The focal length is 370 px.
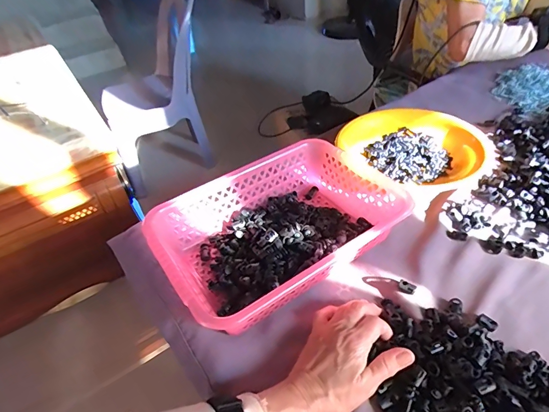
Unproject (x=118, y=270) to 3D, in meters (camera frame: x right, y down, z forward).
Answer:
(-0.464, 0.192, 1.098)

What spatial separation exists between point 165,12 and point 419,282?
1420 millimetres

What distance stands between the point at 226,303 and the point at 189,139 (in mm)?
1267

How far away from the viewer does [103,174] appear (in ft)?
2.968

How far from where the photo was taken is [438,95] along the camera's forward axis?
0.815 meters

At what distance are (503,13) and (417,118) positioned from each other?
0.478 metres

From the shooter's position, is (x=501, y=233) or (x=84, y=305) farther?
(x=84, y=305)

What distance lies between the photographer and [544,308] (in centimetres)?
42.0

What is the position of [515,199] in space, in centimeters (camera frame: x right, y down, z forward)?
(35.3, -1.0, 54.0)

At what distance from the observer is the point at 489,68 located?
0.888 m

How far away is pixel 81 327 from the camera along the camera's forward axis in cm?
113.8

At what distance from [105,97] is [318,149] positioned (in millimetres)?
909

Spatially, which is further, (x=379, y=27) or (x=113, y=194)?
(x=379, y=27)

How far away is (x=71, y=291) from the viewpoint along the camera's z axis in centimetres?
104.4

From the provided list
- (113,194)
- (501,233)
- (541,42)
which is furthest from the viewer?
(113,194)

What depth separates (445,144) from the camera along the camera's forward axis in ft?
2.146

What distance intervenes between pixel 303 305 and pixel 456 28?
0.712 meters

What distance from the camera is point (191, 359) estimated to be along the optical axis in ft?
1.352

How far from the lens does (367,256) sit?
0.490 m

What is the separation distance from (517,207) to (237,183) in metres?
0.406

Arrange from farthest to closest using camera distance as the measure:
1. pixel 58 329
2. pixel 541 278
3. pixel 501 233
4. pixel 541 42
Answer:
pixel 58 329, pixel 541 42, pixel 501 233, pixel 541 278

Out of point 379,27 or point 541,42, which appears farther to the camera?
point 379,27

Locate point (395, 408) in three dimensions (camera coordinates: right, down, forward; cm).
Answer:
(11.4, 19.2, 35.0)
